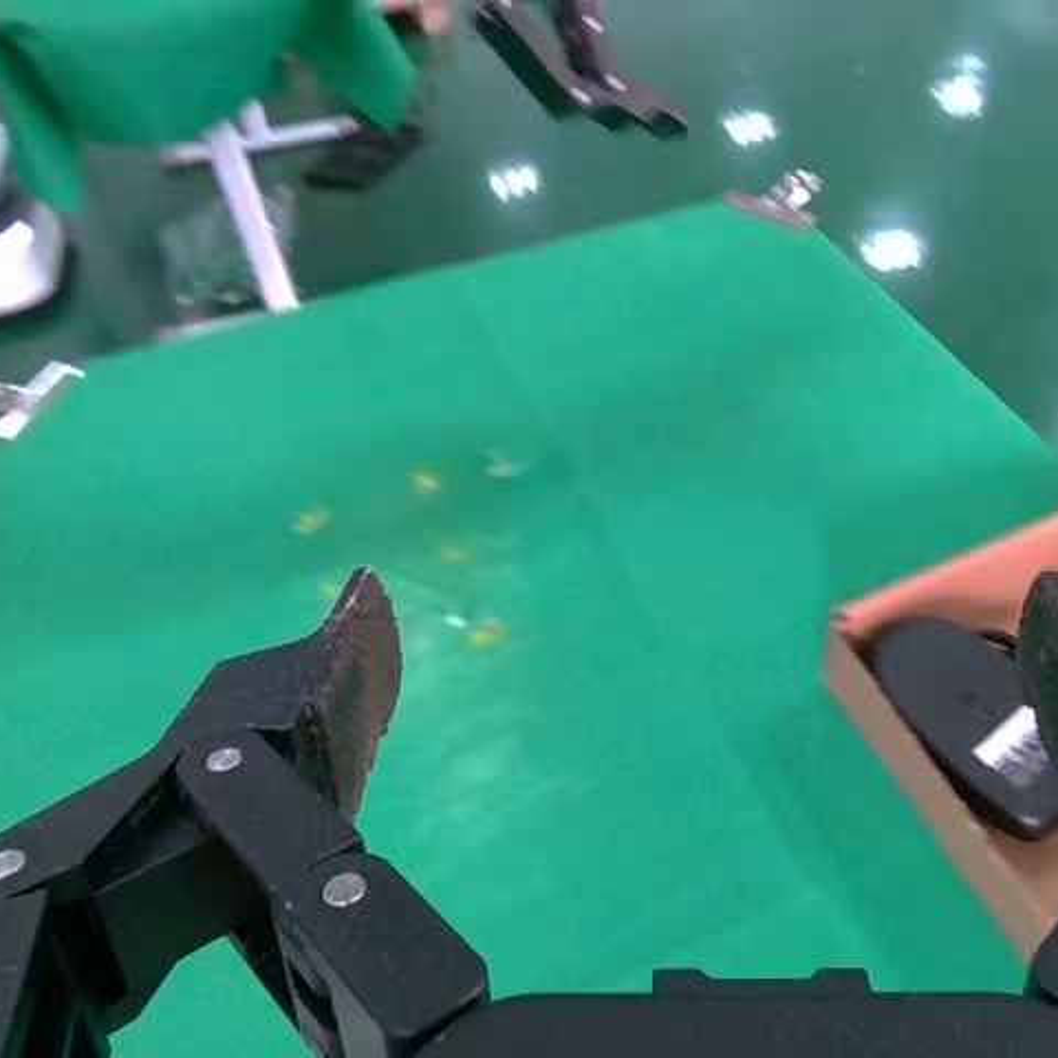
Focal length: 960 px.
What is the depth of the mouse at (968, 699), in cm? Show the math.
Actual size ≈ 9.9 cm
Edge pixels: (912, 620), (1057, 823)
Size in pixels = √((1057 - 912)² + (823 - 620)²) = 249 px
Distance = focal length × actual size / size in pixels = 960 × 9.9 / 249 = 38.2 cm
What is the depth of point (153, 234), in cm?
220.1
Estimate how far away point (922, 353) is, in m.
0.624
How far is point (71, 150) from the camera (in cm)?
149.4
